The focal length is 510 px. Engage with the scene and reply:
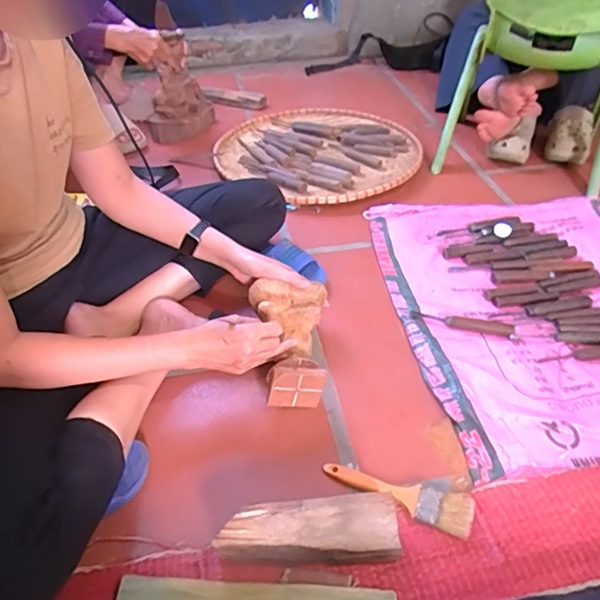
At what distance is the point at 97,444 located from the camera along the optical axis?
570mm

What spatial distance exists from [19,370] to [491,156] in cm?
107.9

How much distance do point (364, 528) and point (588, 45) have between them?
97.7cm

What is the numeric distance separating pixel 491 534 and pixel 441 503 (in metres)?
0.06

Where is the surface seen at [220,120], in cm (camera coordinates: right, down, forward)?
(-22.5, -50.6, 143.9)

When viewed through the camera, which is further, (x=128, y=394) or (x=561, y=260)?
(x=561, y=260)

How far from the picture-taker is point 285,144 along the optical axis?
1.28m

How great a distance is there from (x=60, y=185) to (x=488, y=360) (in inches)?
26.38

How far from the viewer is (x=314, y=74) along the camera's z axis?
5.434 feet

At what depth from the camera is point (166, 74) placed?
126.9 centimetres

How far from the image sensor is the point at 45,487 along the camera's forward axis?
0.49 metres

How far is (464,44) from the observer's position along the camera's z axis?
1.34 metres

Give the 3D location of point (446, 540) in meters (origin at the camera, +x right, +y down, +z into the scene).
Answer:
(0.167, 0.274, 0.581)

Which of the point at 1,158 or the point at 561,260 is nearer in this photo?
the point at 1,158

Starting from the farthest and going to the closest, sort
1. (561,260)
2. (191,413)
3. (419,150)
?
1. (419,150)
2. (561,260)
3. (191,413)

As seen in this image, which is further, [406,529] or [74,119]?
[74,119]

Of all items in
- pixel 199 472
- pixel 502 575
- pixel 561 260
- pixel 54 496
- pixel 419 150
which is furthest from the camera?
pixel 419 150

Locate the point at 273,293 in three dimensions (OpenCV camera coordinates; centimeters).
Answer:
(-3.9, -1.0, 76.7)

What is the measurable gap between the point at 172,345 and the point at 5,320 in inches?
7.48

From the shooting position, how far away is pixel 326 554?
0.55 metres

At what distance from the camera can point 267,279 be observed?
769 millimetres

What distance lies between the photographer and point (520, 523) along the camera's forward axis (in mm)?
595

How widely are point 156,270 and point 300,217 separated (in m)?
0.35
